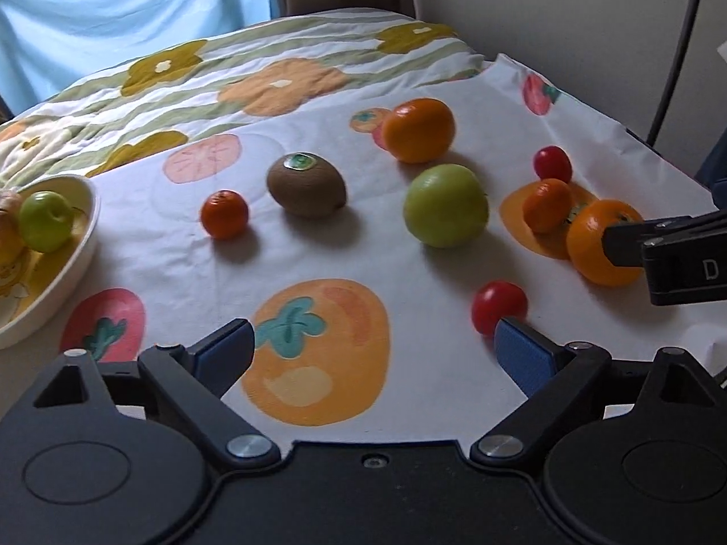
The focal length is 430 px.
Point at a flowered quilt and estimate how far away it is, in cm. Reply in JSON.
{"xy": [197, 89], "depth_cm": 93.8}
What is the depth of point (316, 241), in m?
0.297
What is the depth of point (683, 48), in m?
0.447
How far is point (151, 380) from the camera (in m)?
0.075
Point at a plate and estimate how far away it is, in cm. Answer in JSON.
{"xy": [38, 278], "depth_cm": 27.2}
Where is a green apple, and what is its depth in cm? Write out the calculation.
Position in the image: (444, 211)
Edges: (406, 223), (482, 189)
Size in the image = √((482 - 406)² + (223 - 189)²) = 83 px
Physical size ≈ 5.3 cm
Distance from the camera = focal length × physical size / size in the image = 430 × 5.3 / 83 = 27.5 cm
